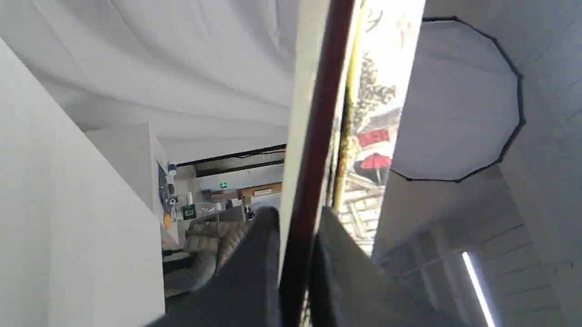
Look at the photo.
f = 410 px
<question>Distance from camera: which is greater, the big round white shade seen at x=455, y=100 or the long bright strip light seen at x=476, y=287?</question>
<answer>The long bright strip light</answer>
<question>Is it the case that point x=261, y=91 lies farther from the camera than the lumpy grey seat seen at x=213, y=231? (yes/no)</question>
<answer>No</answer>
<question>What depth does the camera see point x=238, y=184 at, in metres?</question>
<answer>About 6.168 metres</answer>
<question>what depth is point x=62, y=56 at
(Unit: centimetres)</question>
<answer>About 147.1 centimetres</answer>
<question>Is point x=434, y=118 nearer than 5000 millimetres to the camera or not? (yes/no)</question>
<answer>Yes</answer>
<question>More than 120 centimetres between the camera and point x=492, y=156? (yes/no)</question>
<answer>Yes</answer>
